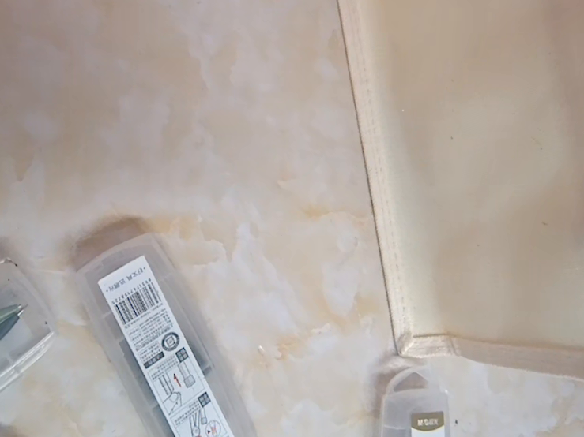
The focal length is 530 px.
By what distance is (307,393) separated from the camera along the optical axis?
29.2 centimetres

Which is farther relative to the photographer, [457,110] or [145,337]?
[457,110]

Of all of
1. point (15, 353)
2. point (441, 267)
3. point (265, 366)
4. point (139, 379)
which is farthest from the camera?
point (441, 267)

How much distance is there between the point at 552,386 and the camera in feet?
1.277

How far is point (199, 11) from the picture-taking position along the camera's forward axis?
0.290 m

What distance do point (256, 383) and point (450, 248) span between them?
122 millimetres

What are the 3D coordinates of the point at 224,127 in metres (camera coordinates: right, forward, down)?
(-0.038, 0.288, -0.047)

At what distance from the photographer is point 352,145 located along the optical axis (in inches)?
13.01

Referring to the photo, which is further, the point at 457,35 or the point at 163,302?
the point at 457,35

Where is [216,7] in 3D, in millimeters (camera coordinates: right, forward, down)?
(-44, 296, -113)

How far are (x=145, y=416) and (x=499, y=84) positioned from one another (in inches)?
8.52

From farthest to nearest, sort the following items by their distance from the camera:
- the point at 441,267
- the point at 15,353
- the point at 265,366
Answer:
1. the point at 441,267
2. the point at 265,366
3. the point at 15,353

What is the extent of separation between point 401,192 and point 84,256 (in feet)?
0.601

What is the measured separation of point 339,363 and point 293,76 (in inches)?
6.17

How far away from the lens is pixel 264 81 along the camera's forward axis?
1.001 ft

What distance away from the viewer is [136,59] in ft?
0.875

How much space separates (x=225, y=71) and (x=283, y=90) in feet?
0.120

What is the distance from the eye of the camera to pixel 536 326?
0.257 m

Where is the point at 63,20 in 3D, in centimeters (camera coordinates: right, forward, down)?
(-11.5, 25.0, -9.3)

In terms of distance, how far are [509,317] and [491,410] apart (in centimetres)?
11.5

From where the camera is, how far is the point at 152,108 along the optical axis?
268 millimetres

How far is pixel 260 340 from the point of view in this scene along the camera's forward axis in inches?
11.06

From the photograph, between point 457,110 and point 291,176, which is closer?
point 457,110
